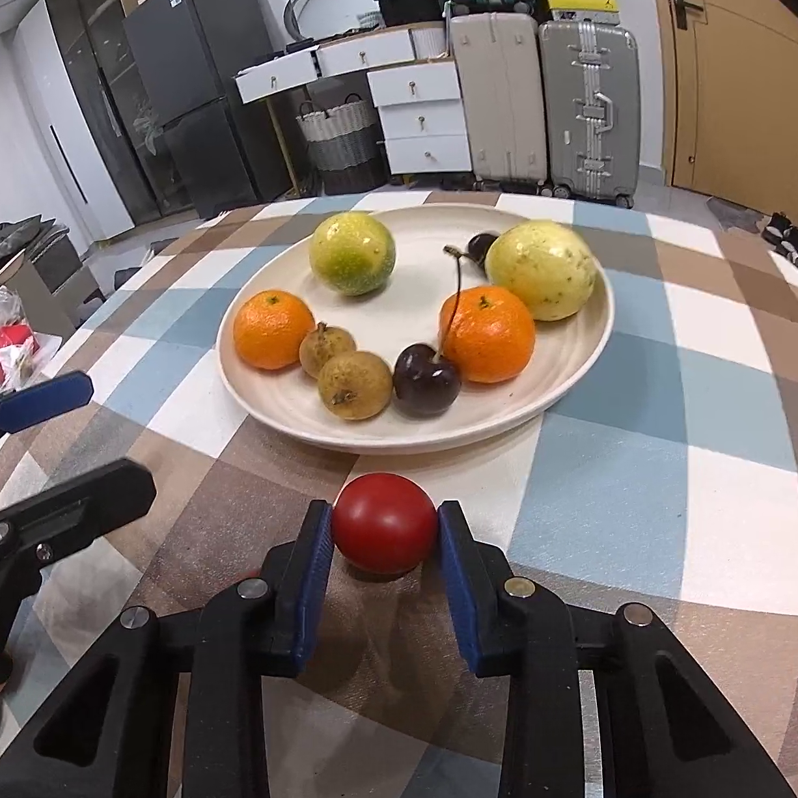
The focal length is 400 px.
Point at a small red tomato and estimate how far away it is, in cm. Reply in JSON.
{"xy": [385, 522], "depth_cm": 10.9}
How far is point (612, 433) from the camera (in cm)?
14.1
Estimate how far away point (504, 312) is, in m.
0.14
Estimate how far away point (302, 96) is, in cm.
153.0
